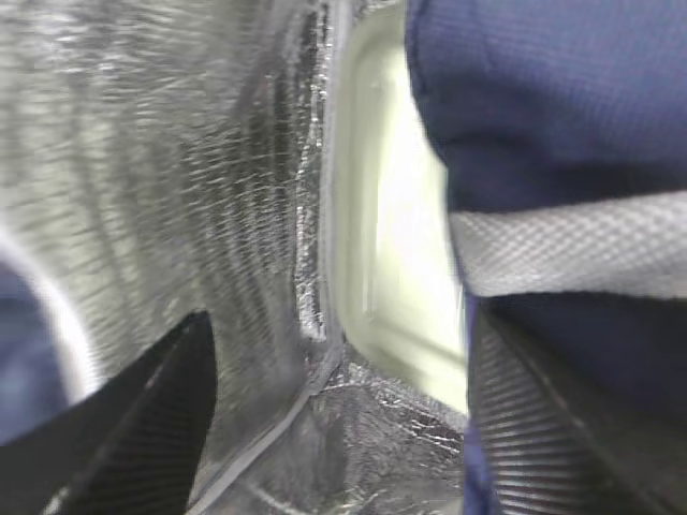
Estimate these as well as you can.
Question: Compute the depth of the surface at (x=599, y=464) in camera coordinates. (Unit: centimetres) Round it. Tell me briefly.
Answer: Estimated at 7 centimeters.

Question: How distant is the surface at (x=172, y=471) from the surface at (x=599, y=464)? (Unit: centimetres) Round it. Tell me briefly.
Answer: Around 7 centimeters.

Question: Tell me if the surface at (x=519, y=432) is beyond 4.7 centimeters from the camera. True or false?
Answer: True.

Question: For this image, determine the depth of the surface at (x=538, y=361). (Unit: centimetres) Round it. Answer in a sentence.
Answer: That's 9 centimeters.

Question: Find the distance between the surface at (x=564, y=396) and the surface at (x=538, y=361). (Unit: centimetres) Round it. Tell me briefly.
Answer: Around 1 centimeter, point to point.

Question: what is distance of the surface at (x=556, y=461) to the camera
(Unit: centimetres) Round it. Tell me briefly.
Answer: Roughly 8 centimeters from the viewpoint.

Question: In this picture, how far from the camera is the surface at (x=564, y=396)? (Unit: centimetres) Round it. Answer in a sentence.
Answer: The camera is 8 centimeters from the surface at (x=564, y=396).

